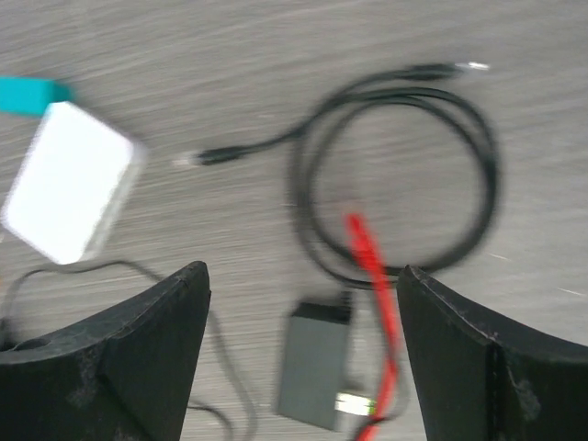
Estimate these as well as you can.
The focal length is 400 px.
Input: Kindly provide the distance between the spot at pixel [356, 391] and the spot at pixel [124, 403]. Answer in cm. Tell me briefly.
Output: The distance from the spot at pixel [356, 391] to the spot at pixel [124, 403] is 22.5 cm.
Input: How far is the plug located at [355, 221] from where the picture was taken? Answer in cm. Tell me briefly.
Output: The estimated depth of the plug located at [355, 221] from the camera is 26.2 cm.
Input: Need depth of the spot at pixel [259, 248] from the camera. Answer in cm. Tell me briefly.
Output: From where the picture was taken, the spot at pixel [259, 248] is about 28.6 cm away.
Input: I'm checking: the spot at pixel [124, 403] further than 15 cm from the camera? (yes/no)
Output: no
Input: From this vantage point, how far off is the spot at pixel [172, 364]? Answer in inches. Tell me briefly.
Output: From the viewpoint of this photo, the spot at pixel [172, 364] is 4.3 in away.
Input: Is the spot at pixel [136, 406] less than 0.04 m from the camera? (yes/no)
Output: no
